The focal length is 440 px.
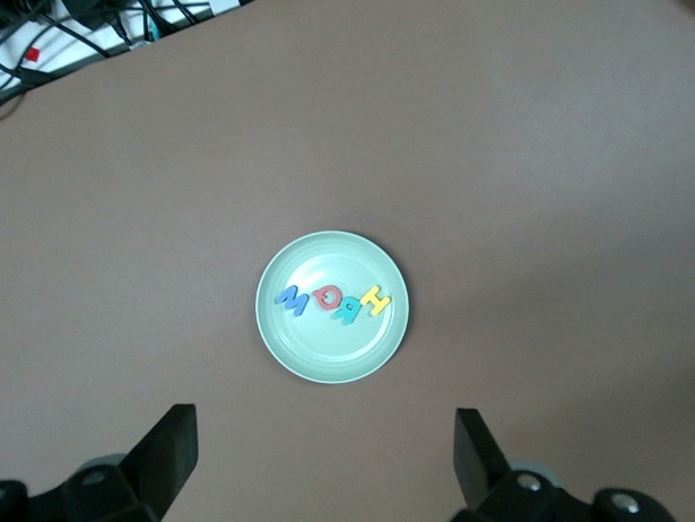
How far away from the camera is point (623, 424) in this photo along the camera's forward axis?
57.3 centimetres

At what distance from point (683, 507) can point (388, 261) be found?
0.51 metres

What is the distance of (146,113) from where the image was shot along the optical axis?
1.989 feet

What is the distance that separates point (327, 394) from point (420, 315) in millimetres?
167

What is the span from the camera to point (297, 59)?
593 millimetres

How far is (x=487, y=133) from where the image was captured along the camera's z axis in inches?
22.84

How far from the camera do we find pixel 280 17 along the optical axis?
0.59 metres

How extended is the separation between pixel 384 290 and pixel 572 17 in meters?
0.44

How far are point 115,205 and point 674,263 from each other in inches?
29.91

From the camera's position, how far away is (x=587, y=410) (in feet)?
1.89

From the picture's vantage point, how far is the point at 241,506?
1.980 feet

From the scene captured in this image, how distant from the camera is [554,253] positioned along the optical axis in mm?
577

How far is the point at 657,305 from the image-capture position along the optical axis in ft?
1.87

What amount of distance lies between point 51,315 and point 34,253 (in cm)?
9.0

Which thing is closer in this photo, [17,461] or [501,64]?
[501,64]

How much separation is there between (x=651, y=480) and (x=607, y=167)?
42.3cm

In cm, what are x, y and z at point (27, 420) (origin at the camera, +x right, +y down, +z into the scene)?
(-45.0, 22.6, 61.8)

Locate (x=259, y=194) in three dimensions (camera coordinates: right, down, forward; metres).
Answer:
(-0.119, -0.090, 0.598)

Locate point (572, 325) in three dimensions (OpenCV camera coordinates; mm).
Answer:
(301, 87, 576)

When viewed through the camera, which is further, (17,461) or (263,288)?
(17,461)
